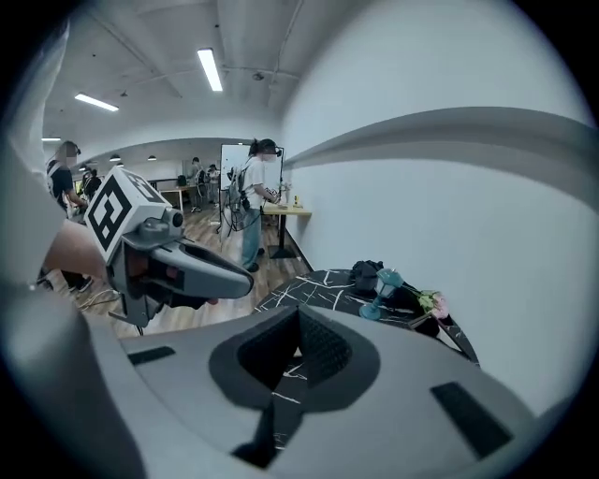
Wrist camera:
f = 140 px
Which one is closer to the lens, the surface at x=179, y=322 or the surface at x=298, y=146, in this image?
The surface at x=179, y=322
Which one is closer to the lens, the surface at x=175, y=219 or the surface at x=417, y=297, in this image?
The surface at x=175, y=219
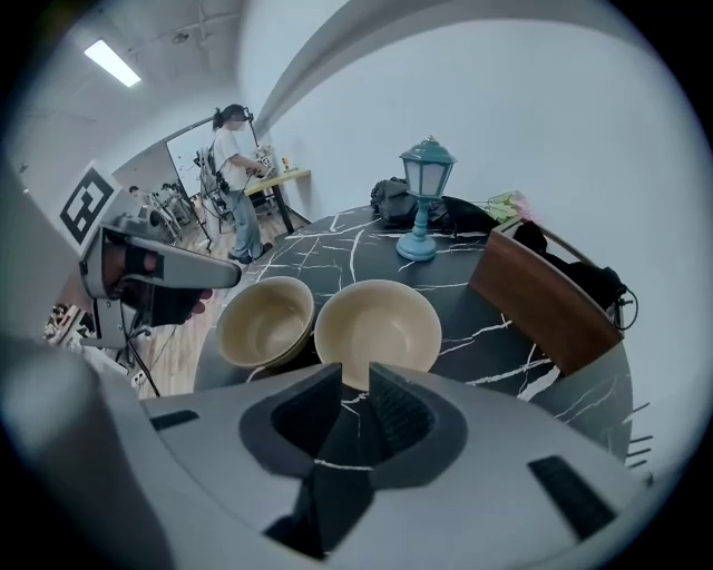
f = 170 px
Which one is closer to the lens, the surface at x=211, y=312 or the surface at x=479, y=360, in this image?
The surface at x=479, y=360
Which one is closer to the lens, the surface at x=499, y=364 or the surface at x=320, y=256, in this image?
The surface at x=499, y=364
